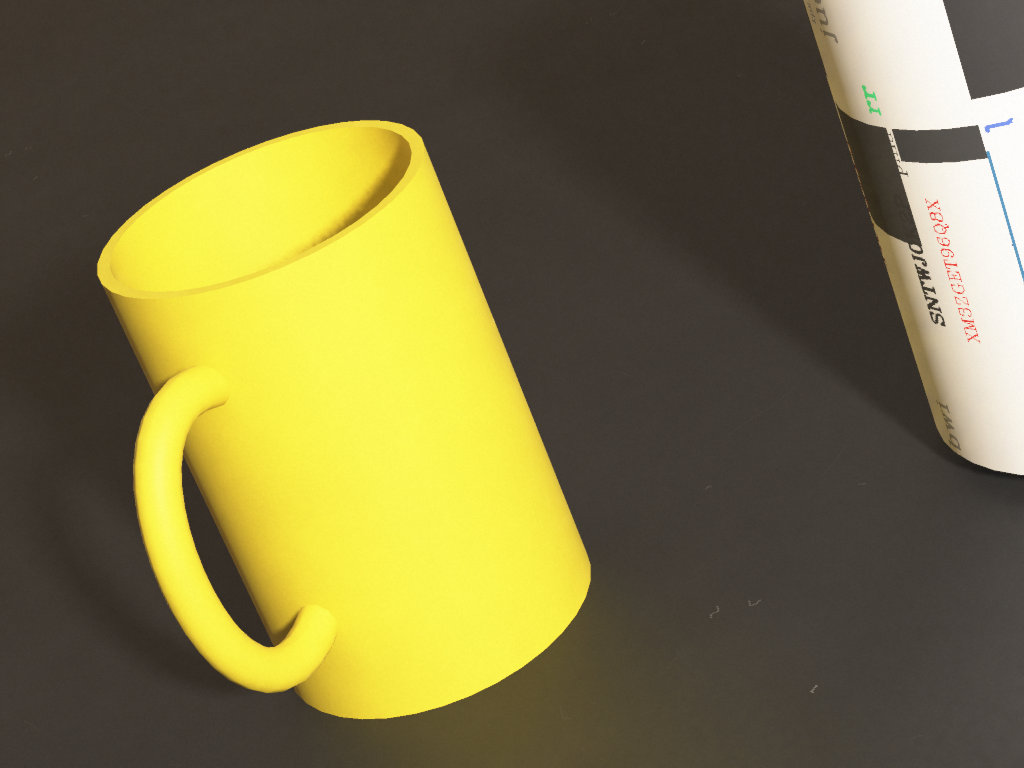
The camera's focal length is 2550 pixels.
* **the surface at <877, 32> camera distance:** 0.522 meters
* **z offset the surface at <895, 330> from the mug @ <339, 428>:** 0.111 meters
* **more distant of the surface at <931, 112> / the surface at <361, 108>:** the surface at <361, 108>
* **the surface at <65, 480> depth value:** 0.751 meters
* **the surface at <379, 465> z distance from camera:** 0.552 meters
